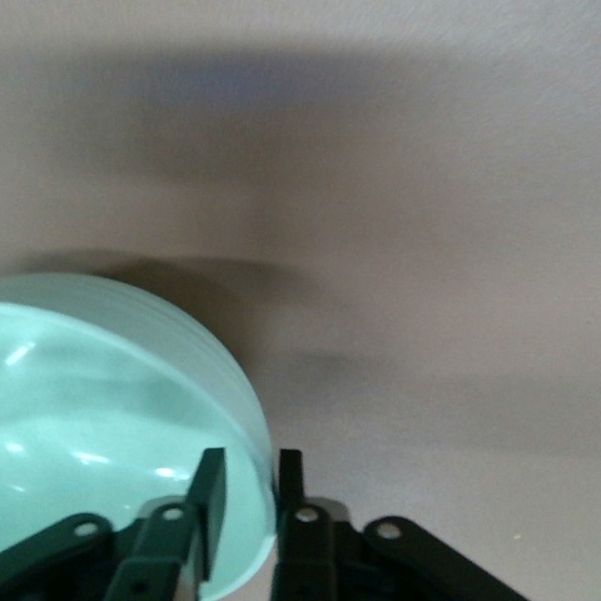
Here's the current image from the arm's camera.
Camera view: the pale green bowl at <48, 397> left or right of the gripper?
left

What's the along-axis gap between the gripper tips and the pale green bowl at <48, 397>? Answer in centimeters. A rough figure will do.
3 centimeters

